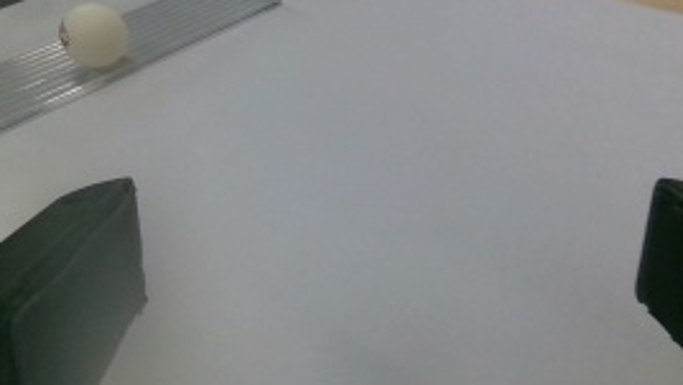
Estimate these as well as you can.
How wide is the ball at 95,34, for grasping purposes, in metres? 0.038 m.
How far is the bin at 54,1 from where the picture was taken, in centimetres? 30.4 cm.
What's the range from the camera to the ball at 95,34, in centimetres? 32.7 cm.
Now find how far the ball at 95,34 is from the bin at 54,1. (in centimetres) 2.9 cm.
